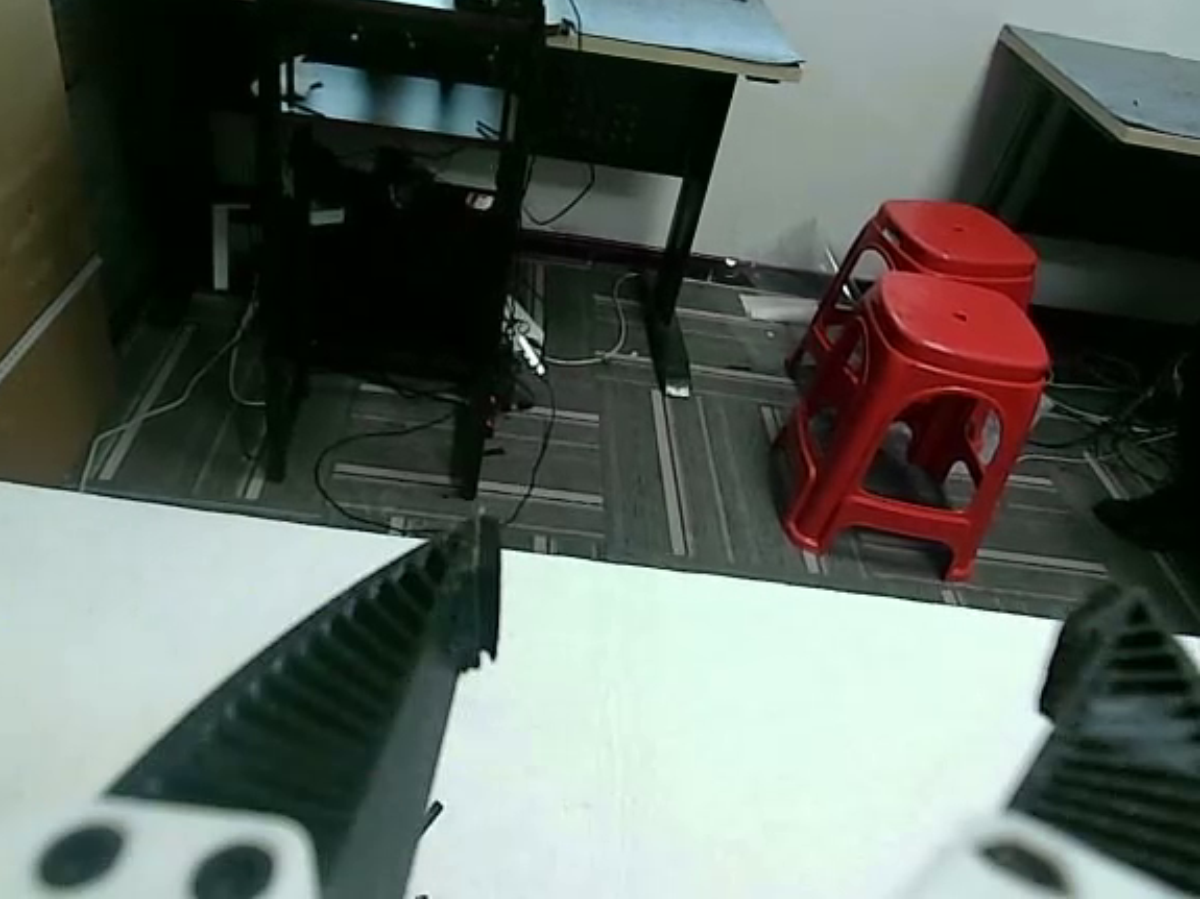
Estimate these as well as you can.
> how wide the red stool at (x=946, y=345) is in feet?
The red stool at (x=946, y=345): about 1.3 feet.
